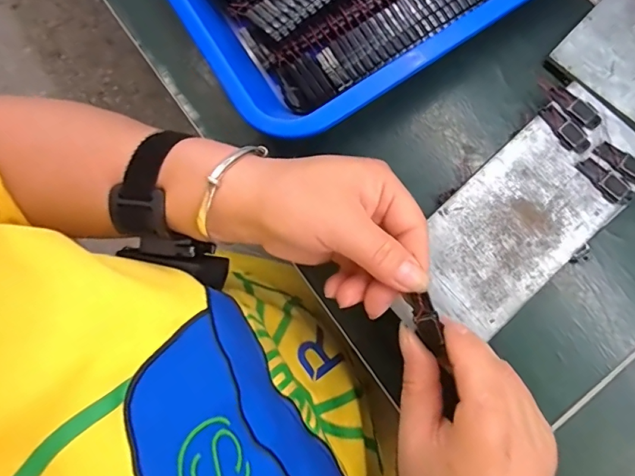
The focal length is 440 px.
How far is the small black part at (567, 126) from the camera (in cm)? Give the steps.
Opposite edges: (541, 109), (585, 151)
Real span ≈ 4.1 cm
Apparent span = √((585 − 541)² + (151 − 109)²) = 61 px
Depth = focal length × real span / apparent span = 440 × 4.1 / 61 = 29.6 cm
